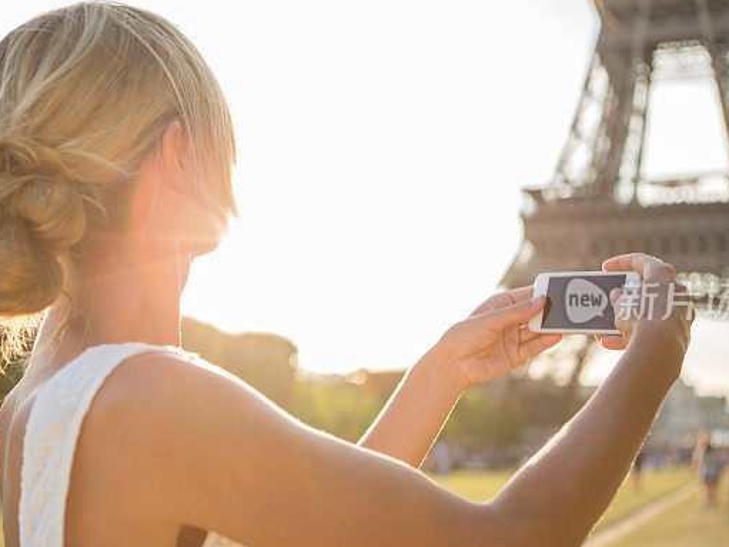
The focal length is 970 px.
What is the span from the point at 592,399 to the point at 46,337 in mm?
868

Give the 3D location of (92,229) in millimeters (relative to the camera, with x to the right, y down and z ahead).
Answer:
(-384, -62, 1347)

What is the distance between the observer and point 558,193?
37.2 meters

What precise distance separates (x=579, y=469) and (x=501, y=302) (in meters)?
0.64

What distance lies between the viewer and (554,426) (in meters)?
46.8

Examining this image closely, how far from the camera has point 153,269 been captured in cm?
139

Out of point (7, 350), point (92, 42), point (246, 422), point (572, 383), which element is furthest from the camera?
point (572, 383)

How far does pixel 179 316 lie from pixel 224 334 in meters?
36.2

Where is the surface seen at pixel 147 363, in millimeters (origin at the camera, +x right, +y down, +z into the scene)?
(-260, 108, 1145)

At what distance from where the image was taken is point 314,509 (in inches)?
43.1

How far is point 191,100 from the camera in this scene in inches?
52.7

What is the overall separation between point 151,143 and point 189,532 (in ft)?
1.70

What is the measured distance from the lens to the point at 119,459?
1.11 metres

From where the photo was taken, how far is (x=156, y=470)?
3.58 ft

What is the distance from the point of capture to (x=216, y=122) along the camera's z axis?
1.37 m

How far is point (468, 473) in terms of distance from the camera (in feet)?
164

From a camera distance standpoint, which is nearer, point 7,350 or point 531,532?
point 531,532

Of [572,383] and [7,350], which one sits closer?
[7,350]

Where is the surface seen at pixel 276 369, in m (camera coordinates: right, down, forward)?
(-3.56, 3.84, 38.68)

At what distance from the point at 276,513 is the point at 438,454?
4420cm

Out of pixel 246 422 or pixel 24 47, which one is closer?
pixel 246 422

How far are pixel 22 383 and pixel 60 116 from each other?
503 millimetres

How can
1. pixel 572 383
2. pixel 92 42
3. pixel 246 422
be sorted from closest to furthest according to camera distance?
pixel 246 422
pixel 92 42
pixel 572 383
